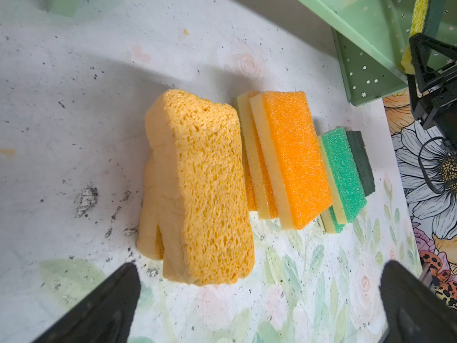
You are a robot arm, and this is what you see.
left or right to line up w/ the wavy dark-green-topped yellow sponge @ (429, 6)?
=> Right.
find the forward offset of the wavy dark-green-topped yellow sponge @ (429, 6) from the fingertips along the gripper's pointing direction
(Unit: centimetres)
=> 31.7cm.
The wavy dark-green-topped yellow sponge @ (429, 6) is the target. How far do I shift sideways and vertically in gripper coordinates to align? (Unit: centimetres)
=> 23.6cm to the right, 8.3cm up.
